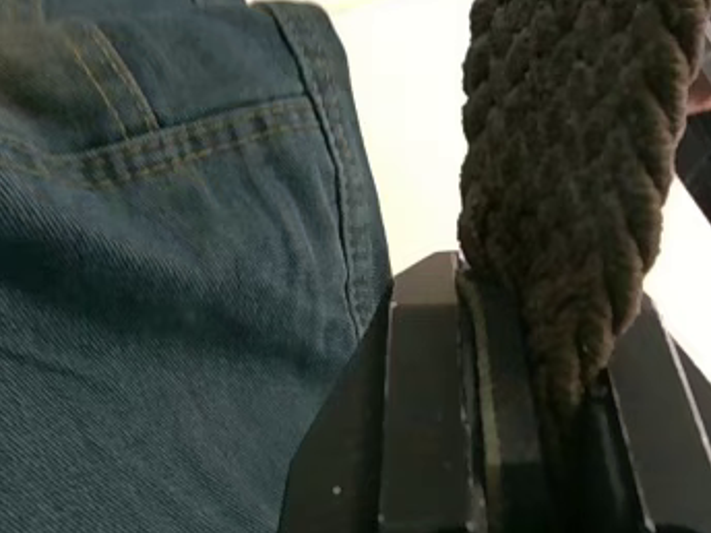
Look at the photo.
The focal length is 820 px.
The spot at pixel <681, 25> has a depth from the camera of 6.2 centimeters.
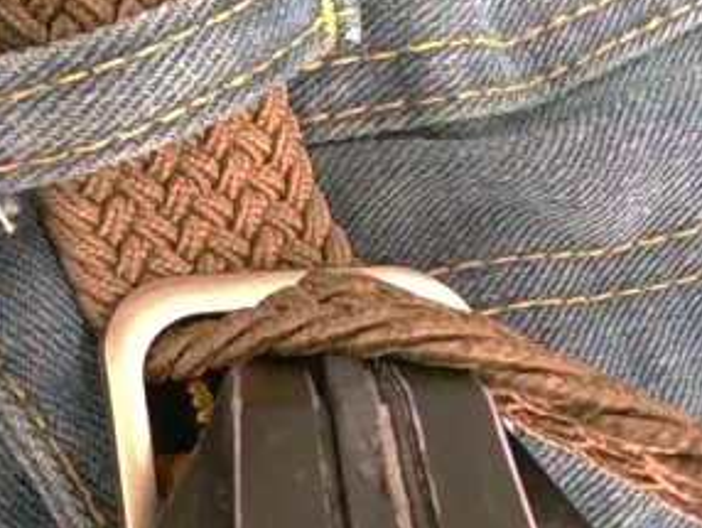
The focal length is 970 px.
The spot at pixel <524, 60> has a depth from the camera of 13.0 centimeters.
